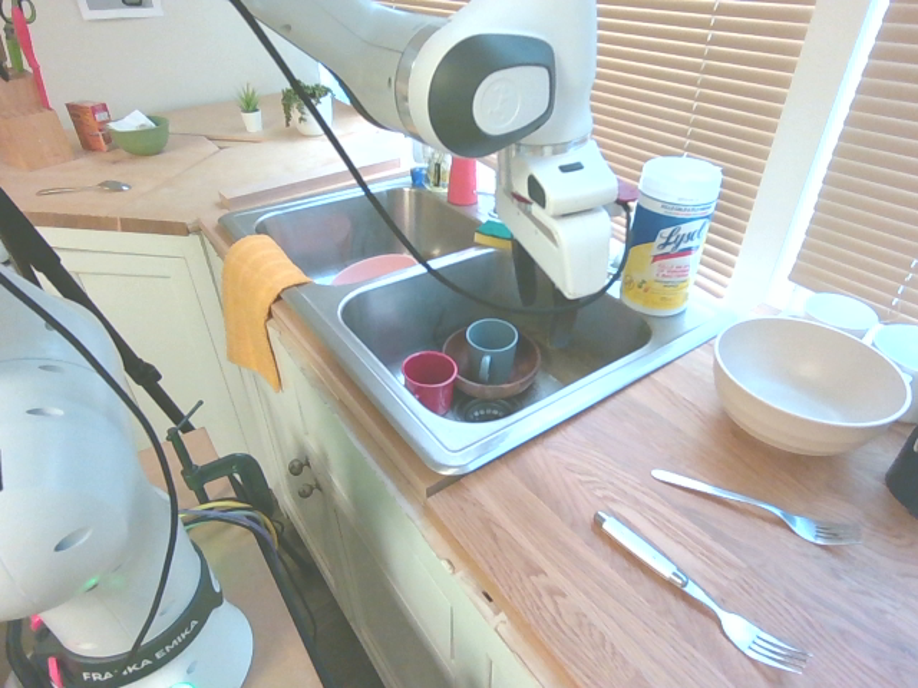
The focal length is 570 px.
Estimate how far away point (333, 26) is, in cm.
43.1
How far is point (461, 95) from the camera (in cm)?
39.0
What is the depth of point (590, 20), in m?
0.43
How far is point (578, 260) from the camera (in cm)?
48.3
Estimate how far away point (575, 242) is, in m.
0.47
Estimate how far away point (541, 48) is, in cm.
40.4
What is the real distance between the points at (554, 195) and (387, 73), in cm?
15.9
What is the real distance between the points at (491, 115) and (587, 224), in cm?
12.6
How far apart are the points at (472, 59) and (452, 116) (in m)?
0.04
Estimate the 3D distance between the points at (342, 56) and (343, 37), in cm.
1.4
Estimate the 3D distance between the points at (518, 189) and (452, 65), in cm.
14.3
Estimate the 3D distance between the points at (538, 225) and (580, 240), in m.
0.07
